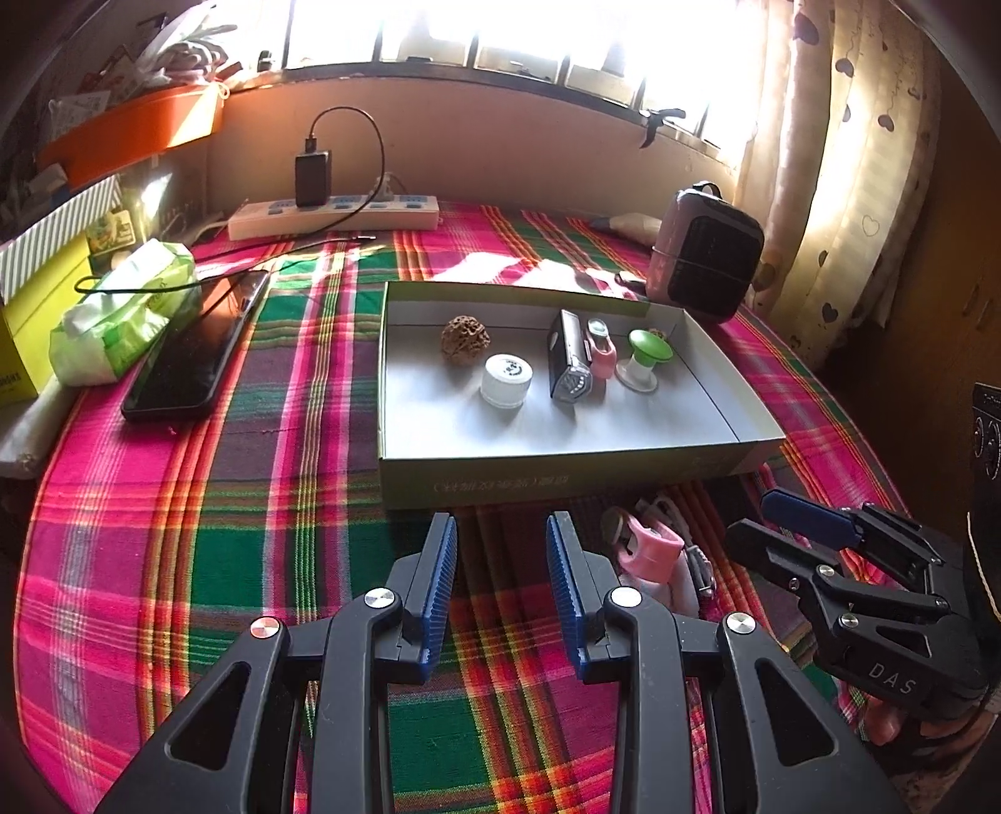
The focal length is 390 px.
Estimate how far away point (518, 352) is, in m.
0.26
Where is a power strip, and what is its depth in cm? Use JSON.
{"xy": [332, 213], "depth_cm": 35.1}
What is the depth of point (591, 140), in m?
0.48
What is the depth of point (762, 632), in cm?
5.8
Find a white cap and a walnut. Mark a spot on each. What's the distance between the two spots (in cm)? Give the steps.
White cap: at (505, 381), depth: about 20.6 cm
Walnut: at (465, 339), depth: about 21.8 cm
Offset across the image: about 3.5 cm
Depth offset = 21.8 - 20.6 = 1.2 cm
Straight-line distance = sqrt(offset across the image^2 + depth offset^2) = sqrt(3.5^2 + 1.2^2) = 3.7 cm
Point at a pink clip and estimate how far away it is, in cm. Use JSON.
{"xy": [602, 351], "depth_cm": 25.2}
